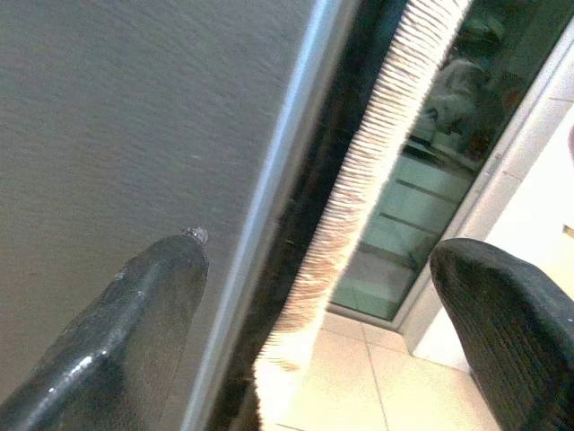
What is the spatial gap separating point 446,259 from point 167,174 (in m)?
0.091

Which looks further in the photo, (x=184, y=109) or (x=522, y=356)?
(x=184, y=109)

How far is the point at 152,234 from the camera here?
0.440ft

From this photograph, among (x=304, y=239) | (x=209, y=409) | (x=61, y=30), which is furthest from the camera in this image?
(x=209, y=409)

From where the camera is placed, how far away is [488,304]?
7.5 centimetres

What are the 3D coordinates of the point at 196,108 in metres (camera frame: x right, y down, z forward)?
(-0.029, -0.034, 0.114)

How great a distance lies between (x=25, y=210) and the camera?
0.132 m

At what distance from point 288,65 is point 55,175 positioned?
8.8 cm

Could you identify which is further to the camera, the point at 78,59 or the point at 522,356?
the point at 78,59

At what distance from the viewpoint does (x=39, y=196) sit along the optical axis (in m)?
0.129

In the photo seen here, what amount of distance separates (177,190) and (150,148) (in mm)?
16

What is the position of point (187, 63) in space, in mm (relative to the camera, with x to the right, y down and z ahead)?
(-30, -45, 108)

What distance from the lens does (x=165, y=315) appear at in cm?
7.2

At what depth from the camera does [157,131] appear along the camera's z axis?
0.386ft

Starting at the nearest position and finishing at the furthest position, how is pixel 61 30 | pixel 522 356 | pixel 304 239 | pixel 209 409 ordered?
1. pixel 522 356
2. pixel 61 30
3. pixel 304 239
4. pixel 209 409

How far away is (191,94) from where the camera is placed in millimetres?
112

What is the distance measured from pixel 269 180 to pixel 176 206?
0.035m

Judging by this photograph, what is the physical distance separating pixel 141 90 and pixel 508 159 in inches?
53.84

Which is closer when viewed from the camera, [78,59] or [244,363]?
[78,59]

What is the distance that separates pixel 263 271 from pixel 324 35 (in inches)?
3.32

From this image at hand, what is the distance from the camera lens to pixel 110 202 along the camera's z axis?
0.129 metres

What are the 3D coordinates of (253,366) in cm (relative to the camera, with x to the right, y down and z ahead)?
(-1.6, 6.6, 15.9)

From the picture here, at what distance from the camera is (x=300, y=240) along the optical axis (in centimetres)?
13.6
